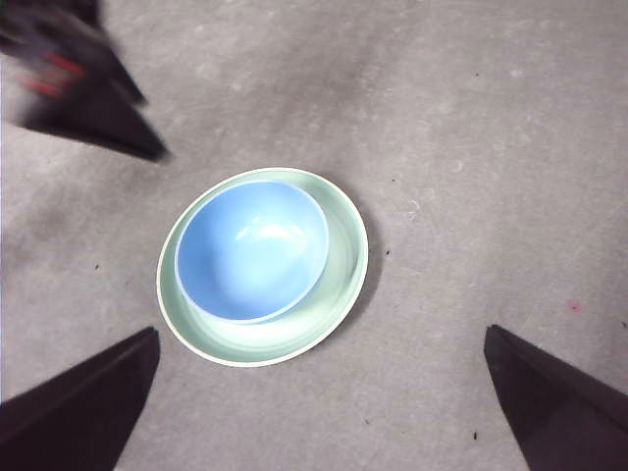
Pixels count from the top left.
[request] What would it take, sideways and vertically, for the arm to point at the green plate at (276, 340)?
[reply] 0.041 m to the left and 0.160 m down.
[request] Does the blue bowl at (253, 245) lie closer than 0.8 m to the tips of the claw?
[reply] Yes.
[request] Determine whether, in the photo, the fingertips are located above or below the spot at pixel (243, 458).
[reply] Above.
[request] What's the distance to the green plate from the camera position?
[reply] 0.395 m.
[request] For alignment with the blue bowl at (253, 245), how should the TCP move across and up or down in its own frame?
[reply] 0.068 m to the left and 0.098 m down.
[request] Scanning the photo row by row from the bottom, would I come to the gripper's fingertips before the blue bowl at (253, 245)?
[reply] Yes.
